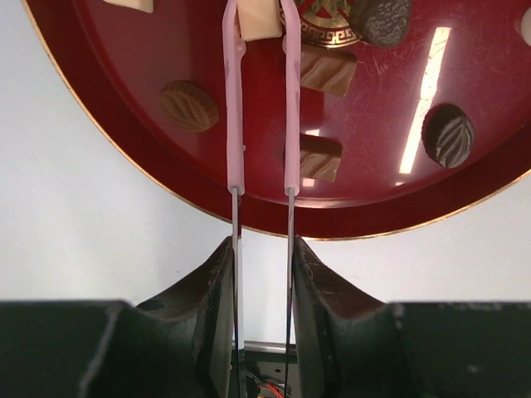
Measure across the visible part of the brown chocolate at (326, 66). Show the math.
Actual size ≈ 2.0 cm
Edge pixels: (322, 90), (330, 50)
Size in pixels = √((330 - 322)² + (90 - 50)²) = 41 px
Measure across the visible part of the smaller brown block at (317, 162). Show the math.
Actual size ≈ 2.6 cm
Edge pixels: (315, 178), (322, 138)
Size in pixels = √((322 - 315)² + (178 - 138)²) = 41 px
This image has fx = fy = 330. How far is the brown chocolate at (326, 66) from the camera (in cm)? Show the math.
Distance from the camera = focal length × actual size / size in pixels = 330 × 2.0 / 41 = 16.1 cm
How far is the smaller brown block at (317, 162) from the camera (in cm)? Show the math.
Distance from the camera = focal length × actual size / size in pixels = 330 × 2.6 / 41 = 20.9 cm
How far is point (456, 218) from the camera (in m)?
0.231
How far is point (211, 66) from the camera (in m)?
0.184
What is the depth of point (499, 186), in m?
0.188
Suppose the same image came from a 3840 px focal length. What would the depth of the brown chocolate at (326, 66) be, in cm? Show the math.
Distance from the camera = focal length × actual size / size in pixels = 3840 × 2.0 / 41 = 187.3 cm
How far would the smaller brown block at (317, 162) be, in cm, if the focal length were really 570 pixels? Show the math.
Distance from the camera = focal length × actual size / size in pixels = 570 × 2.6 / 41 = 36.1 cm
